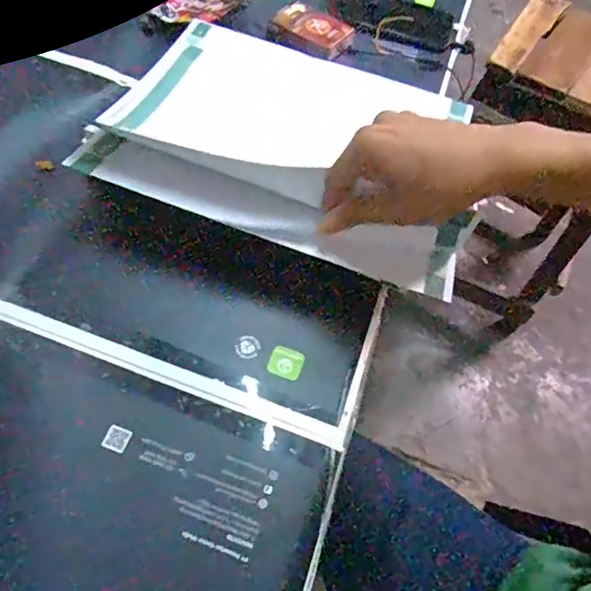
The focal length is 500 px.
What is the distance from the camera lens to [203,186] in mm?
398

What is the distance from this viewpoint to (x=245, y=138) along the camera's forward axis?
1.736ft

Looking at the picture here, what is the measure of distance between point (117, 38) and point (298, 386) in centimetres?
47.2

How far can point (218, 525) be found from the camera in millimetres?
331

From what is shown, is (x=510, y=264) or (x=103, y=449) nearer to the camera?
(x=103, y=449)

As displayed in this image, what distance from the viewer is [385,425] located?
116.2 cm

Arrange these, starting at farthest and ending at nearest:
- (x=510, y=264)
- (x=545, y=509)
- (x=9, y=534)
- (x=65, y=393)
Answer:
(x=510, y=264), (x=545, y=509), (x=65, y=393), (x=9, y=534)

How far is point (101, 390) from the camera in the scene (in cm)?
36.9

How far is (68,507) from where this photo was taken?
1.089 ft

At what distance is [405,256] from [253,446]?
0.592 ft

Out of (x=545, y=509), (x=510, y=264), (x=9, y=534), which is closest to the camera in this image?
(x=9, y=534)

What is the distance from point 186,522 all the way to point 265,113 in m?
0.399

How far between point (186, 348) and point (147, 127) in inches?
9.45

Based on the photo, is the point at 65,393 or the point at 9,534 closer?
the point at 9,534

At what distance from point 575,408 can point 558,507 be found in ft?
0.858

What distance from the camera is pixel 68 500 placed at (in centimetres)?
33.3

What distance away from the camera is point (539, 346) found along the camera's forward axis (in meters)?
1.342

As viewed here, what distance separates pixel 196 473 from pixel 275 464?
0.181ft

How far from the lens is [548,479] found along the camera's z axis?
117.9 centimetres

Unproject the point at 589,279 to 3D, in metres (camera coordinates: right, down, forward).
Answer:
(0.813, -0.044, 1.394)

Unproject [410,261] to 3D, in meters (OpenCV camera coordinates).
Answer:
(0.087, -0.026, 0.385)

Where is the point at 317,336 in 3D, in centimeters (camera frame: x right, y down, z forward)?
(1.8, 3.3, 40.5)

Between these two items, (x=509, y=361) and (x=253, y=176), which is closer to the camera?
(x=253, y=176)
